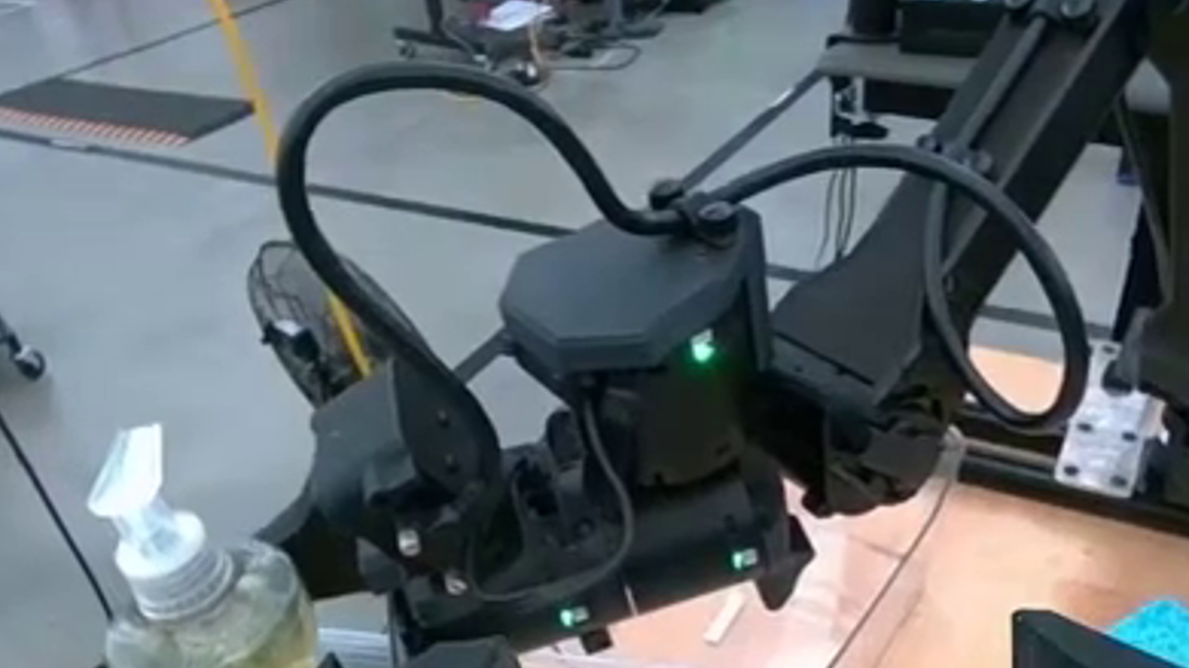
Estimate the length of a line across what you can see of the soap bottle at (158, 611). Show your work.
True size ≈ 4.8 cm
Edge pixels: (108, 660), (224, 547)
Size in the image = √((224 − 108)² + (660 − 547)²) = 162 px
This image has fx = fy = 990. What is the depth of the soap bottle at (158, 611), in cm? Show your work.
Depth = focal length × true size / size in the image = 990 × 4.8 / 162 = 29.3 cm
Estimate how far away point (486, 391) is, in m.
2.39
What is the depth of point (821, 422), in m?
0.32
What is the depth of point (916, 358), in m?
0.33
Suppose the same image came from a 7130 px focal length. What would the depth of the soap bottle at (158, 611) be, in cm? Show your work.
Depth = focal length × true size / size in the image = 7130 × 4.8 / 162 = 211.3 cm
